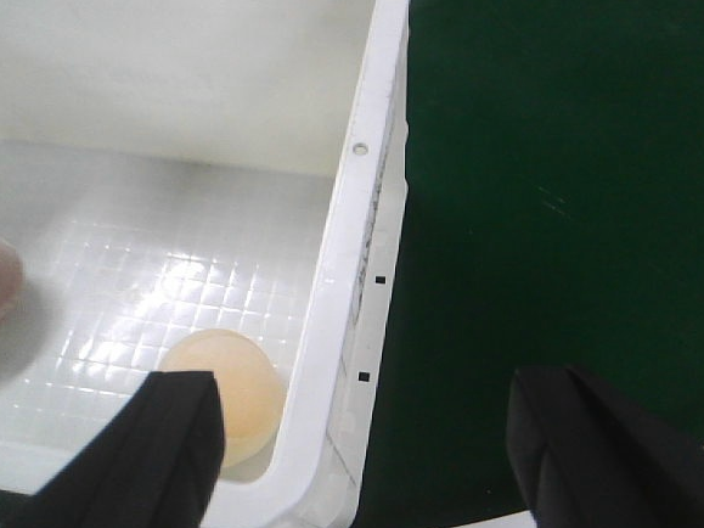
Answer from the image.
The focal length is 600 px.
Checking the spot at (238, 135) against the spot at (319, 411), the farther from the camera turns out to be the spot at (238, 135).
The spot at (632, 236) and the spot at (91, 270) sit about 38cm from each other.
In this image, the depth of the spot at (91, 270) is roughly 44cm.
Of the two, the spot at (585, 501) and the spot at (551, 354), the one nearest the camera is the spot at (585, 501).
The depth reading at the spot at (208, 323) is 41cm.
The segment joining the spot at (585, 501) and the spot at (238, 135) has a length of 41cm.
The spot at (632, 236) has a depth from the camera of 42cm.
